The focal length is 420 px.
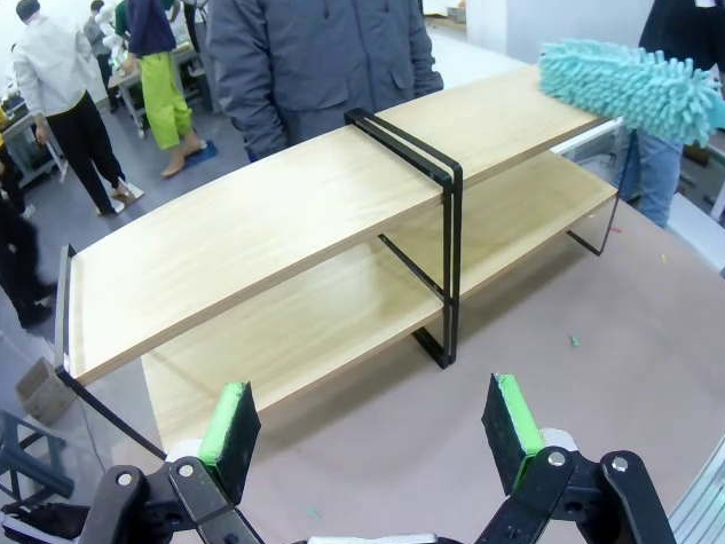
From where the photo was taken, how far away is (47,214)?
2.57 m

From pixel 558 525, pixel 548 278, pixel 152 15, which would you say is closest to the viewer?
pixel 558 525

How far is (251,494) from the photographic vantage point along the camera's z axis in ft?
1.76

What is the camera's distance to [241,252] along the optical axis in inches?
14.96

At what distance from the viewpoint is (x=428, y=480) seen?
1.718ft

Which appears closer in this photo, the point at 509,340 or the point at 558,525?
the point at 558,525

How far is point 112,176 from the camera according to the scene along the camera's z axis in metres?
2.15

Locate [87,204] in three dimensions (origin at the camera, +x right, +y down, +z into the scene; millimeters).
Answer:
(-1984, -496, 2526)

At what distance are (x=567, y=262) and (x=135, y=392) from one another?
157.2 cm

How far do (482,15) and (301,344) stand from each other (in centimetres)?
186.8

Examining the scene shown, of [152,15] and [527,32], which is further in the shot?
[152,15]

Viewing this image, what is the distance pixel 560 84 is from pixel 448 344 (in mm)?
412

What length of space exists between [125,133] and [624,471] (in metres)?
4.12

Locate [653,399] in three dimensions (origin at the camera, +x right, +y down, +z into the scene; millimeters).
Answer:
(470, 203, 533)

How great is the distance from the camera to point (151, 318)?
0.34 m

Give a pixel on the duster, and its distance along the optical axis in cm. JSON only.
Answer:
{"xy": [631, 84], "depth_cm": 40.0}

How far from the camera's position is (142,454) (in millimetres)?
567

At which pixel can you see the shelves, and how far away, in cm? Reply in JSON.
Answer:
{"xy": [282, 226], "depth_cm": 39.7}

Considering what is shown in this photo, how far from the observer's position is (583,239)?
0.79 metres
